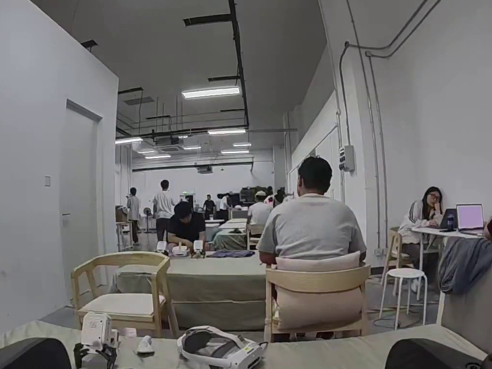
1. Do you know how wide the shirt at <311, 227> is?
Looks like 488 mm.
